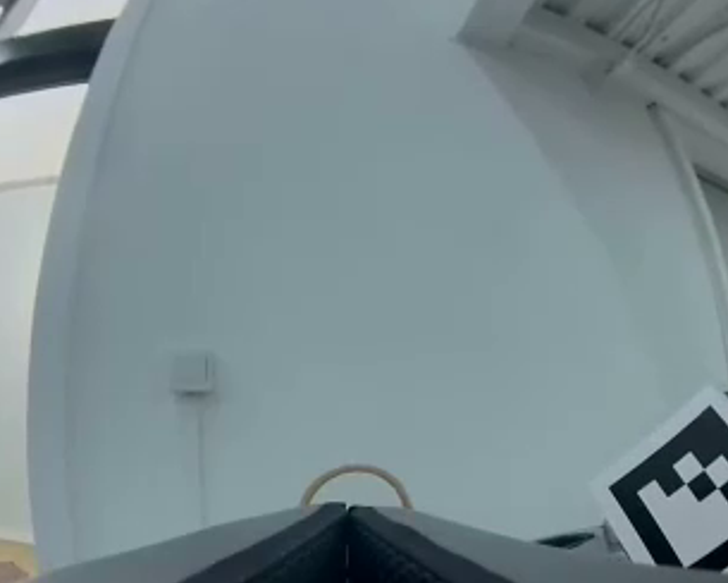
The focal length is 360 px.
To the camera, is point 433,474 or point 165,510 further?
point 433,474

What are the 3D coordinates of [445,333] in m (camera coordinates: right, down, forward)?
(0.190, 0.096, 0.831)

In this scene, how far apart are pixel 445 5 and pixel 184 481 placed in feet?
5.902

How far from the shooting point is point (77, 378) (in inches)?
24.17

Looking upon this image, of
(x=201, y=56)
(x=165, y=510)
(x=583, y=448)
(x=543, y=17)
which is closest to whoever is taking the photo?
(x=165, y=510)

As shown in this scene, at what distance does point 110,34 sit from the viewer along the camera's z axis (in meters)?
0.872

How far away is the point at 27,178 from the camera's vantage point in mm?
1028

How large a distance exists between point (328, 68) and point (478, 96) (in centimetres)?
49.1

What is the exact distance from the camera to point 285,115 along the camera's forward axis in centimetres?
91.3

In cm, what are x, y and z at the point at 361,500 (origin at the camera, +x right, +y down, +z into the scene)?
(-0.2, 43.3, 67.5)

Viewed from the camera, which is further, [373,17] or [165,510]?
[373,17]

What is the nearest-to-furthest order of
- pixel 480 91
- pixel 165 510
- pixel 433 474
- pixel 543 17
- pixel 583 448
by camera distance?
1. pixel 165 510
2. pixel 433 474
3. pixel 583 448
4. pixel 480 91
5. pixel 543 17

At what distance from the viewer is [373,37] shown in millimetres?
1094

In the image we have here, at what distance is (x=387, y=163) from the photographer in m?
0.936

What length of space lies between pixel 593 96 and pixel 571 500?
5.080 ft

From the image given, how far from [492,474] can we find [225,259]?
0.786 m

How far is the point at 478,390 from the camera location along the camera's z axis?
2.653 ft

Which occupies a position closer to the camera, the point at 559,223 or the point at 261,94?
the point at 261,94

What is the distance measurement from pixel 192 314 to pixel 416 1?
55.56 inches

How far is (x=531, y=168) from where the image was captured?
1.068 meters

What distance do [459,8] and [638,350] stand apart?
143.3 cm

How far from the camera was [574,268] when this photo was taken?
0.995 metres

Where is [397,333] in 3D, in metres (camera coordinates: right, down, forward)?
(0.076, 0.093, 0.803)
